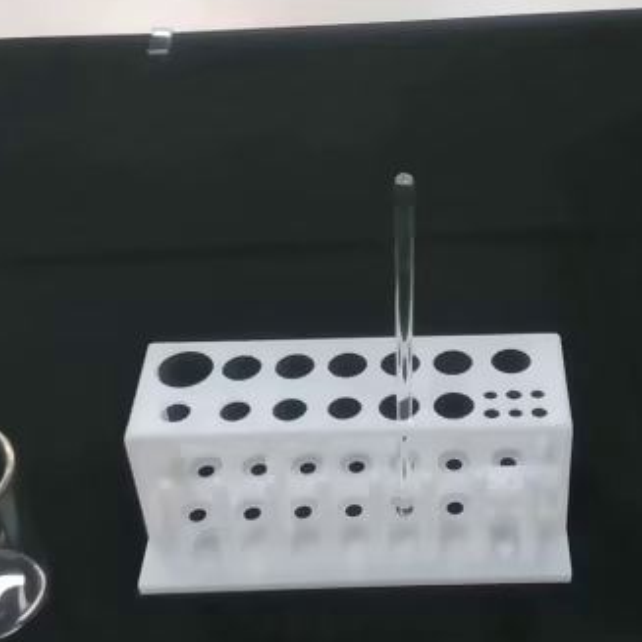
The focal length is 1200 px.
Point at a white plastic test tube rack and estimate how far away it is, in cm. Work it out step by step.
Location: (264, 444)
Opposite edges: (133, 468), (568, 456)
Span in the image = √((568 − 133)² + (468 − 456)²) = 435 px
True span ≈ 22.6 cm
Depth = focal length × true span ÷ span in the image = 1200 × 22.6 ÷ 435 = 62.3 cm
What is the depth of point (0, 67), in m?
1.075
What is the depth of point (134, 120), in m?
1.005
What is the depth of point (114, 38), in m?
1.116
